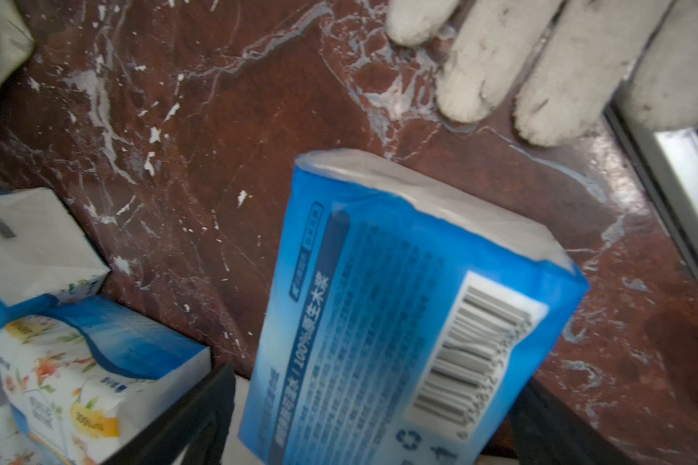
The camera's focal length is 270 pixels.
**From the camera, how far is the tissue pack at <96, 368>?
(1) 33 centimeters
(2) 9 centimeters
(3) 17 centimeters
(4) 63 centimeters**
3

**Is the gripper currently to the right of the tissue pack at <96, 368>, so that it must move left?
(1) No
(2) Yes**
2

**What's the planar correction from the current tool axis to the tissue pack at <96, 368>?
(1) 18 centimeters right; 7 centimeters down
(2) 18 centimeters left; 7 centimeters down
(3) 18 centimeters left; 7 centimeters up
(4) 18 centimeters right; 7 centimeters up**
2

